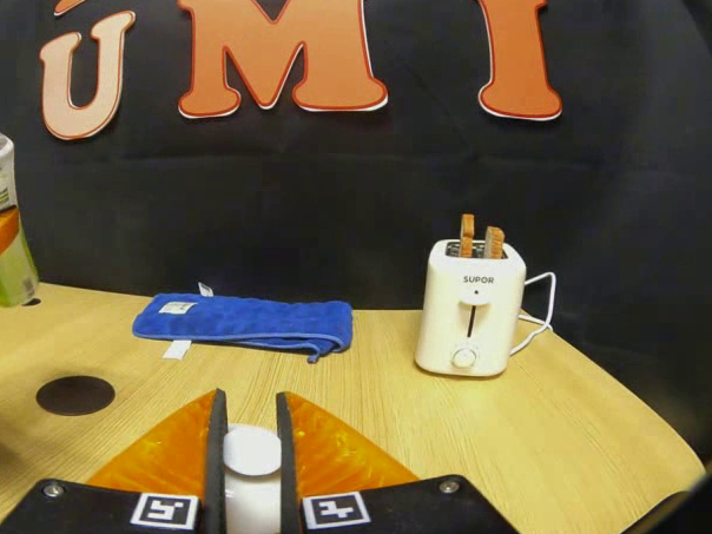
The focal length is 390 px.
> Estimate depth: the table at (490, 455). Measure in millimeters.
Roughly 308 mm from the viewpoint.
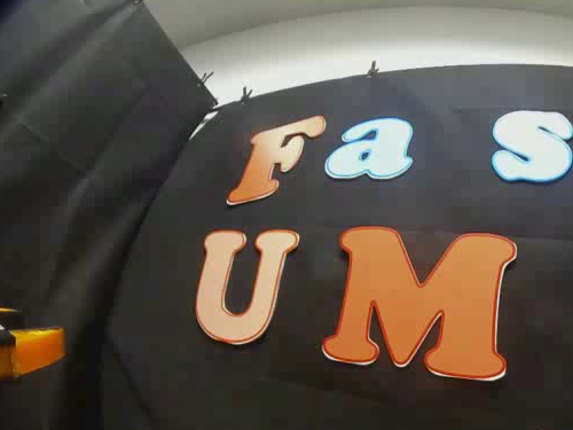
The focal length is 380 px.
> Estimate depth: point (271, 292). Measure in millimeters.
Roughly 760 mm from the viewpoint.
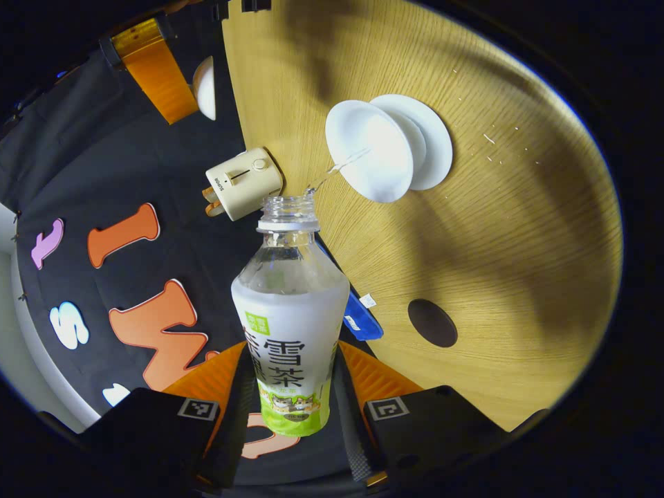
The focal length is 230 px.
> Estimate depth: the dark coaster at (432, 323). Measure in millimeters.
Roughly 301 mm from the viewpoint.
